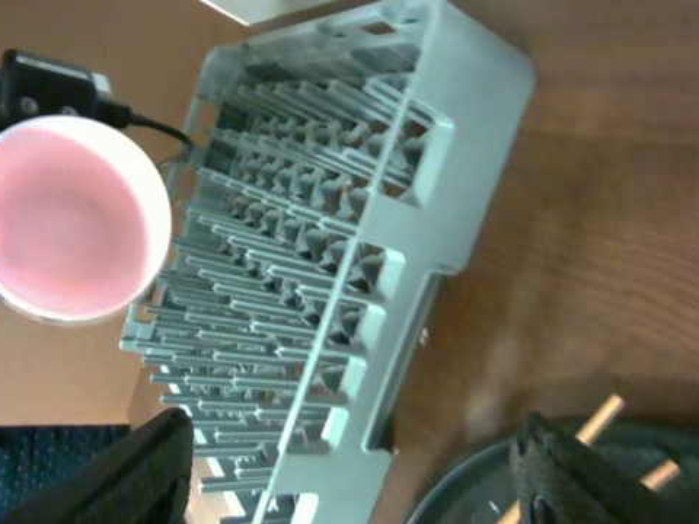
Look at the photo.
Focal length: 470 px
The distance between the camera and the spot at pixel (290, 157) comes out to 56cm.
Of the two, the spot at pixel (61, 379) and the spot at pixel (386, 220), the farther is the spot at pixel (61, 379).
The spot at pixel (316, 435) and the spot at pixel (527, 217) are 22cm apart.
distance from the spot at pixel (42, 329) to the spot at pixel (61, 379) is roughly 11cm
